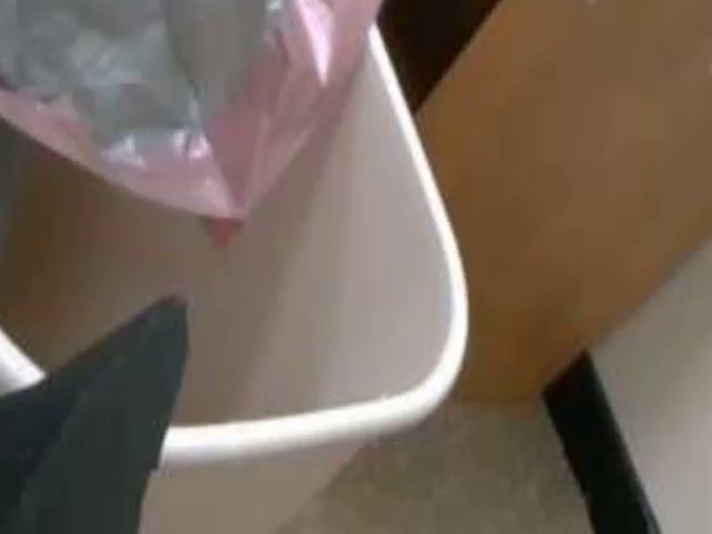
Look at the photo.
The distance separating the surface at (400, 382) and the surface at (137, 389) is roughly 14 cm.
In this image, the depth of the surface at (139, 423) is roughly 11 cm.
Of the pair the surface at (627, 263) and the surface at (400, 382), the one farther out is the surface at (627, 263).
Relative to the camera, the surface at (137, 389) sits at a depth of 11 cm.
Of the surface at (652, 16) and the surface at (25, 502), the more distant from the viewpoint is the surface at (652, 16).
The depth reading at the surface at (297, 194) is 29 cm.
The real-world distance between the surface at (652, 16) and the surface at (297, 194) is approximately 22 cm.
